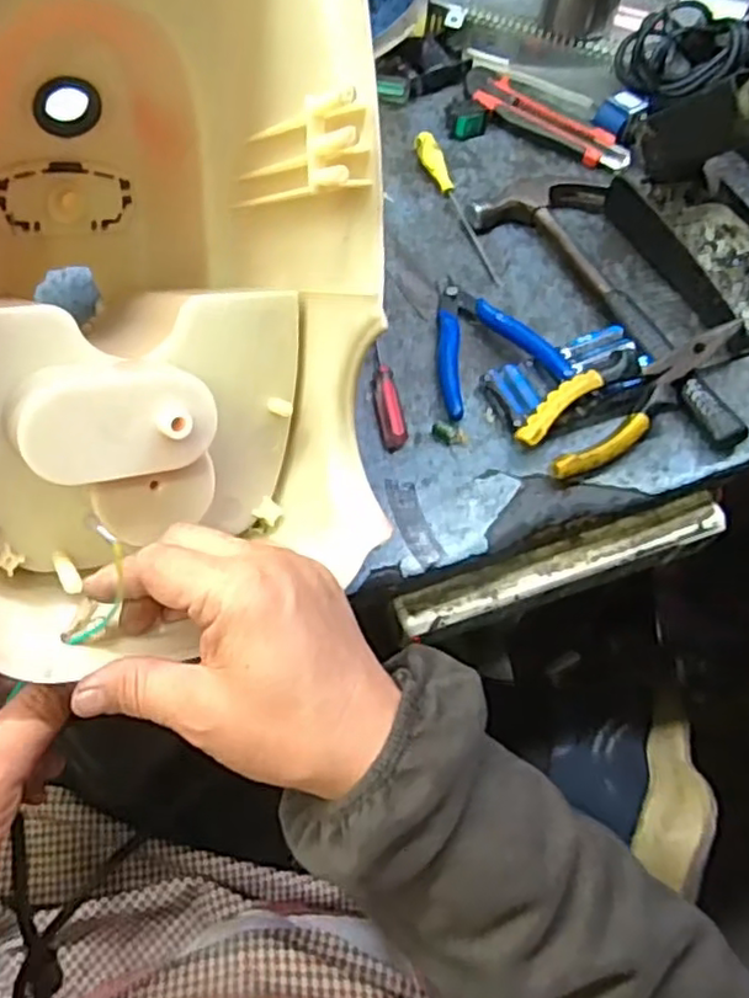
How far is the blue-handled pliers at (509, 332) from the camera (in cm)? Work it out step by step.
Edge pixels: (455, 287), (455, 423)
Actual size across the view ≈ 9.2 cm
Size in the image = 423 − 287 = 136 px
Focal length ≈ 770 px
Depth = focal length × actual size ÷ size in the image = 770 × 9.2 ÷ 136 = 52.1 cm
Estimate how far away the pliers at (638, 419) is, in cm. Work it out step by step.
Edge pixels: (549, 468), (740, 323)
Actual size across the view ≈ 14.8 cm
Size in the image = √((740 − 549)² + (468 − 323)²) = 240 px
Depth = focal length × actual size ÷ size in the image = 770 × 14.8 ÷ 240 = 47.5 cm
